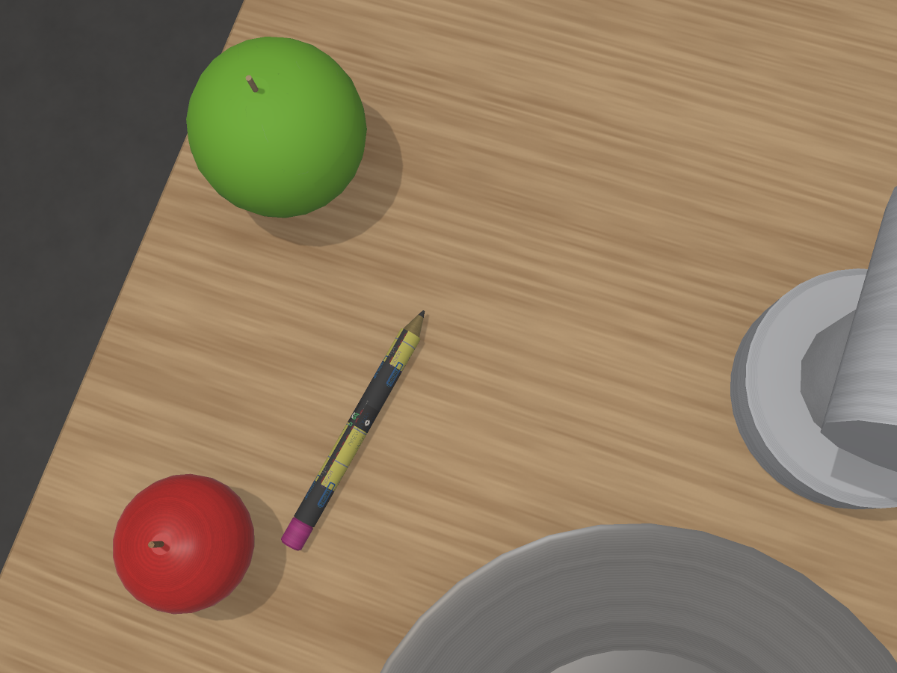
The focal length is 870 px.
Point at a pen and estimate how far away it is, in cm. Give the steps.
Location: (353, 435)
Endpoints: (289, 547), (424, 310)
Apparent size = √((424 − 289)² + (547 − 310)²) = 273 px
Actual size ≈ 12.6 cm
Distance from the camera = focal length × actual size / apparent size = 870 × 12.6 / 273 = 40.2 cm
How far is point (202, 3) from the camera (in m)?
1.51
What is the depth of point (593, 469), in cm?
40.6
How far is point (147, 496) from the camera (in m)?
0.37
